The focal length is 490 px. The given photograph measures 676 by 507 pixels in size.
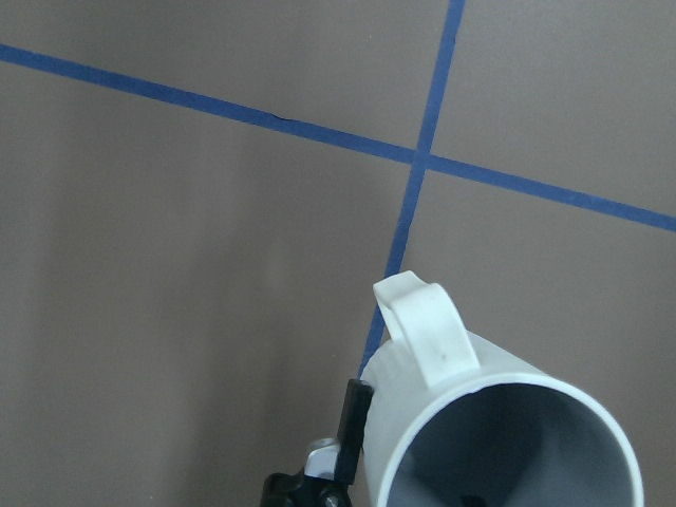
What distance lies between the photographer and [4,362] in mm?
325

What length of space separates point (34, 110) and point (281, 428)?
0.263m

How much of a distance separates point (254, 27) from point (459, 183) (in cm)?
16.8

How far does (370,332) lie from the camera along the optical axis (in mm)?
338

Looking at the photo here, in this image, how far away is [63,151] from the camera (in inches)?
12.35

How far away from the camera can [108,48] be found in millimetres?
309

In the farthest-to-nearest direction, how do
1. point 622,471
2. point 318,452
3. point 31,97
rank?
point 31,97, point 318,452, point 622,471

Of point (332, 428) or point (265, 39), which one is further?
point (332, 428)

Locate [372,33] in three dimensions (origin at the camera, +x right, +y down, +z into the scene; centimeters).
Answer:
(2.2, -14.5, 31.8)

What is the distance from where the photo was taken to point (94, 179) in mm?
317

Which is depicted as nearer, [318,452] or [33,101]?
[318,452]

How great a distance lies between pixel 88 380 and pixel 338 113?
0.244 metres

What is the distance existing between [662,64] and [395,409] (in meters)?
0.316

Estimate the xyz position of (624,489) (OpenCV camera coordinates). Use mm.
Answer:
(99, 81, 169)

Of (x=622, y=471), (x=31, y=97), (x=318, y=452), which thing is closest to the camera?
(x=622, y=471)

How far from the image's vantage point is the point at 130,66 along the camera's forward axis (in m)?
0.311

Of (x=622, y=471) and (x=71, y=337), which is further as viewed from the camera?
(x=71, y=337)

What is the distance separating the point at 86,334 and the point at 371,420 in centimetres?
22.9

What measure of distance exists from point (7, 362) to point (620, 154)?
436 mm

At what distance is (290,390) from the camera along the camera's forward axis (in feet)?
1.111

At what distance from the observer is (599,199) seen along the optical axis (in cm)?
33.9

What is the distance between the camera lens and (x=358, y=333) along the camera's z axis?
1.108ft

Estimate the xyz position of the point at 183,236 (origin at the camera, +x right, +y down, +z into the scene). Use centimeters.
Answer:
(-10.2, -1.3, 32.4)
